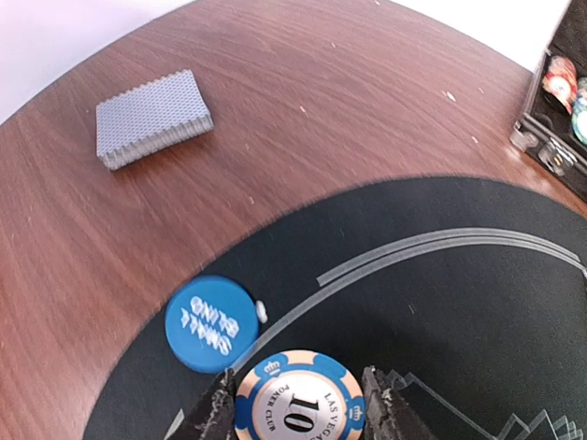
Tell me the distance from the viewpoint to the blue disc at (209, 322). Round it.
15 cm
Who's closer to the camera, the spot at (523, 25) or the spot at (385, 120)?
the spot at (385, 120)
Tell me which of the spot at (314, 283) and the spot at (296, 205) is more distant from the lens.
the spot at (296, 205)
